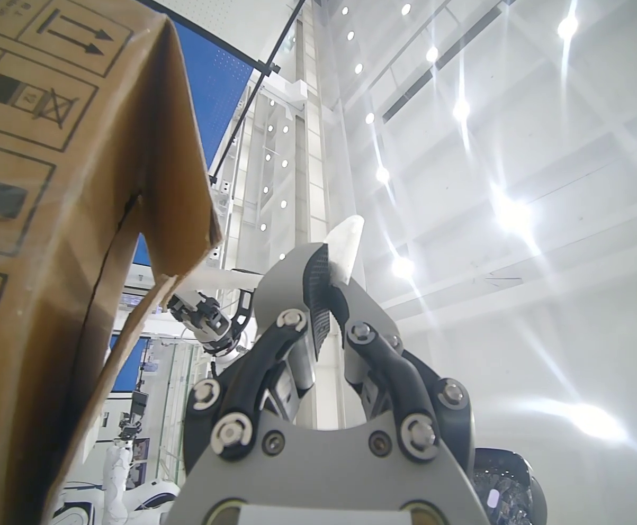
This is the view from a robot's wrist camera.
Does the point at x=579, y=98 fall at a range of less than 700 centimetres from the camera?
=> Yes.
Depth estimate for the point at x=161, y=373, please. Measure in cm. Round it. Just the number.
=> 615
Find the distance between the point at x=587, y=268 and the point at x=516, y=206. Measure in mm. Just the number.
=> 1279
